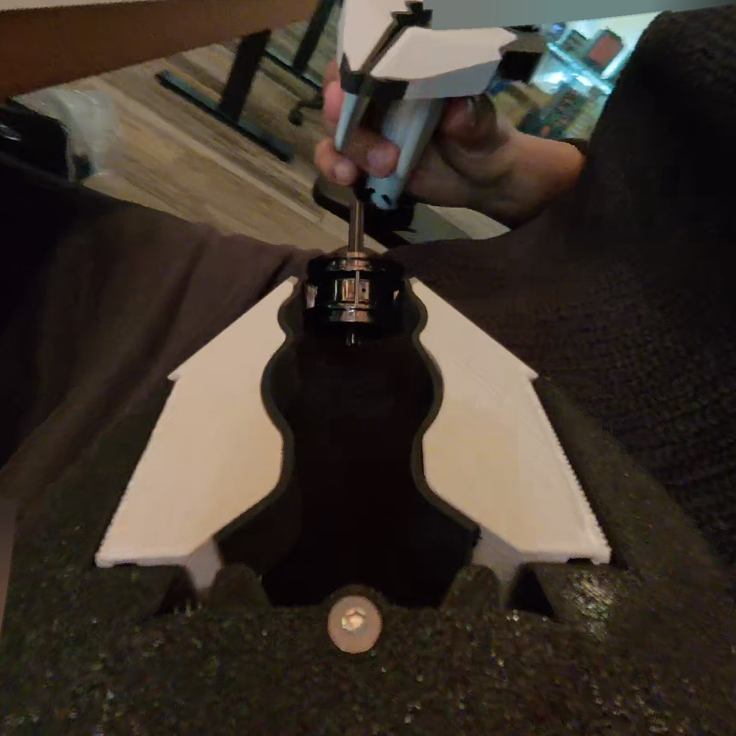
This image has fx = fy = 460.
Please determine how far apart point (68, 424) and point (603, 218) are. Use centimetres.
25.0
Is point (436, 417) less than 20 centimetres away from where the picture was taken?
yes
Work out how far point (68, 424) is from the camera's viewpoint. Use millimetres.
200
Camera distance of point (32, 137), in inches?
23.6
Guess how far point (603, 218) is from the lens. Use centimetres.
20.1
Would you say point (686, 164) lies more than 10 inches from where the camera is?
no
